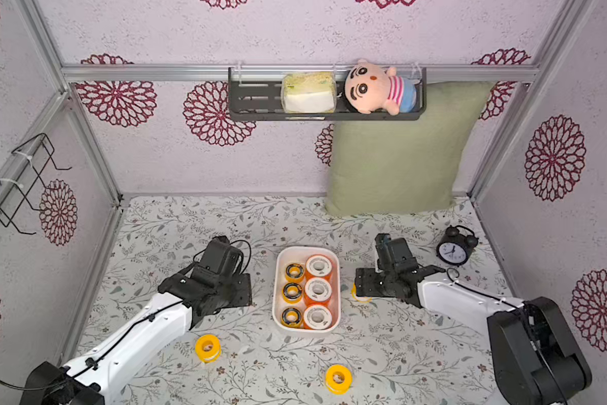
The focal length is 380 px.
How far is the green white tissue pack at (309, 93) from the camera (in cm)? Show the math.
Physical size ≈ 13.2 cm
Edge pixels: (282, 93), (336, 93)
Size in pixels = 336 − 282 = 54 px
Distance = focal length × physical size / size in pixels = 380 × 13.2 / 54 = 92.9 cm
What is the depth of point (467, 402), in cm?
83.4
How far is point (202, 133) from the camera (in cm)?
111.5
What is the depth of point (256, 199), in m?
1.234
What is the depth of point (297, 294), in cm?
98.7
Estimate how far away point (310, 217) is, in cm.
118.3
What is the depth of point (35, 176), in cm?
82.3
